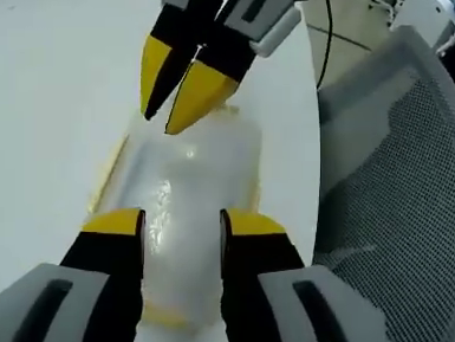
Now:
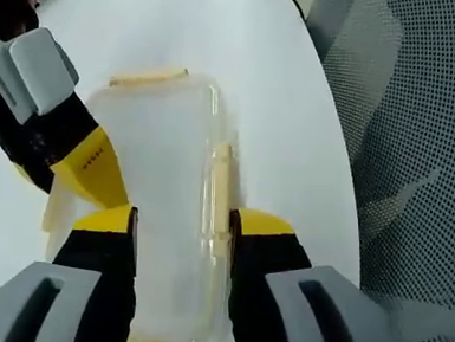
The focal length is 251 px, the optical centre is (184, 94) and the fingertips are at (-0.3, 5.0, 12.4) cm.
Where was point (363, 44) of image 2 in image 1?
[355, 132]
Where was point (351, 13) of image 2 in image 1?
[355, 106]
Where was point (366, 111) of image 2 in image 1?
[335, 177]
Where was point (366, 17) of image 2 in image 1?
[365, 114]
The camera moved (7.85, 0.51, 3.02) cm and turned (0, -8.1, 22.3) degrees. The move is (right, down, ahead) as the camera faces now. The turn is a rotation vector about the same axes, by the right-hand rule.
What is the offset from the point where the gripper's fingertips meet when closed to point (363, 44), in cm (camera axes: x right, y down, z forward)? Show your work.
Same point in image 1: (355, 132)
Lens distortion: too large to triangulate
Estimated depth ≈ 19.9 cm
Right of the camera ≈ 17.8 cm
Down from the camera ≈ -5.0 cm
Offset = (right, down, depth) − fingertips = (17.8, -5.0, 19.9) − (-0.3, 5.0, 12.4) = (18.1, -10.0, 7.5) cm
Would closing now pinch that exact spot? no
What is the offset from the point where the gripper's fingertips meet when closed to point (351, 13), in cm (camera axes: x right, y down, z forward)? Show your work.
Same point in image 1: (355, 106)
Lens distortion: too large to triangulate
Estimated depth ≈ 20.7 cm
Right of the camera ≈ 17.3 cm
Down from the camera ≈ -8.3 cm
Offset = (right, down, depth) − fingertips = (17.3, -8.3, 20.7) − (-0.3, 5.0, 12.4) = (17.6, -13.3, 8.3) cm
Would closing now pinch that exact spot? no
